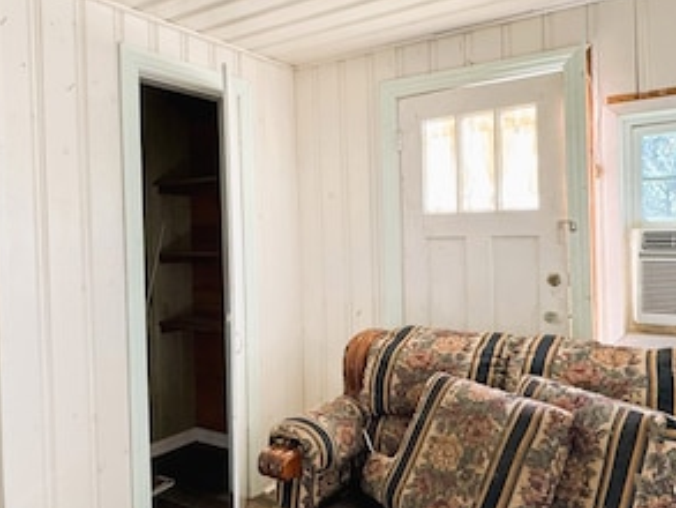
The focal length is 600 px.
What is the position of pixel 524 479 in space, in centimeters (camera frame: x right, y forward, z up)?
(56, 185, -67)

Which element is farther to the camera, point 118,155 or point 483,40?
point 483,40

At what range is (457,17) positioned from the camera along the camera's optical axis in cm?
282

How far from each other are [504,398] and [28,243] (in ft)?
5.80

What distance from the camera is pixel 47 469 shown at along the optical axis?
2196 mm

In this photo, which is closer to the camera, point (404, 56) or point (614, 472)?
point (614, 472)

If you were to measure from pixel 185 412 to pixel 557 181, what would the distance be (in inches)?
109

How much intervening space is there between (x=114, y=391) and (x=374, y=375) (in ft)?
3.55

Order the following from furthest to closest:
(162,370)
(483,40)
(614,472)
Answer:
(162,370) > (483,40) > (614,472)

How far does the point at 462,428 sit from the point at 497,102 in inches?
61.8

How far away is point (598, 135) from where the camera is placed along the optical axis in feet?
8.87

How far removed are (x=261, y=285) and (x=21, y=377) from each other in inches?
53.1

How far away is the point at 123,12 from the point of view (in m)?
2.51

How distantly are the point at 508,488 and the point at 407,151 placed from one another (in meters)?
1.79

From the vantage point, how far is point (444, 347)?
2516mm

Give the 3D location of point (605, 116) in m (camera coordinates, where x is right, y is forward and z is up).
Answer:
(1.16, 2.70, 0.60)

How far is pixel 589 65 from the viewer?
8.88 feet

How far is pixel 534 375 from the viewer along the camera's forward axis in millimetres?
2313

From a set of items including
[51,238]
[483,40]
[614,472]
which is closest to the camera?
[614,472]

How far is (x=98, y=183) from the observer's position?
239 centimetres

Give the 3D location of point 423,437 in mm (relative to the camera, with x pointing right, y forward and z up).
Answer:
(290, 2117, -636)

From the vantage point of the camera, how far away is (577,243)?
270cm
